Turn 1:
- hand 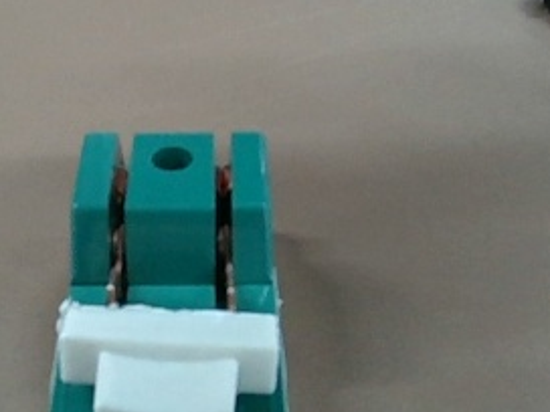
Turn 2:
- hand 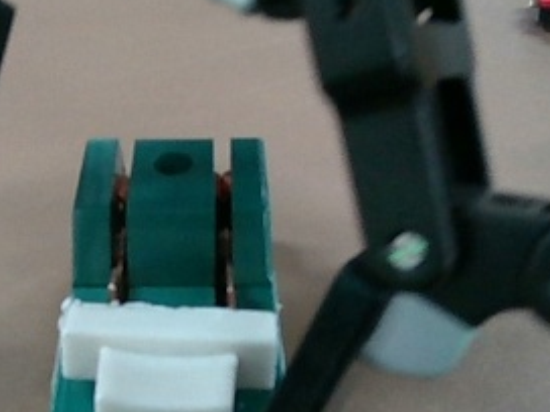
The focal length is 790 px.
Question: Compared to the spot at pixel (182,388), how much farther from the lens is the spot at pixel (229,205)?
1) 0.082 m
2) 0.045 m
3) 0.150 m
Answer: 2

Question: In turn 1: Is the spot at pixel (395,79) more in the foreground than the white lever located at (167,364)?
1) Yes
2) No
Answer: 2

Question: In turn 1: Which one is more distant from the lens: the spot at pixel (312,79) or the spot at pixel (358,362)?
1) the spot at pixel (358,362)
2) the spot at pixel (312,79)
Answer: 2

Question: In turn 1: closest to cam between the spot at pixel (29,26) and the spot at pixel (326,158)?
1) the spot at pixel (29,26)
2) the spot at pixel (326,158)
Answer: 2

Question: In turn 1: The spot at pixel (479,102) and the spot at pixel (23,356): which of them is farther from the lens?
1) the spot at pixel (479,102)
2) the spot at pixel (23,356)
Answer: 1

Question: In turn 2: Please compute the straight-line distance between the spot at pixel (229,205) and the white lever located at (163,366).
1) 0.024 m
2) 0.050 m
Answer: 2

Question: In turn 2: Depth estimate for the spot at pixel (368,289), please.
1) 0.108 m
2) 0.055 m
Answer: 1

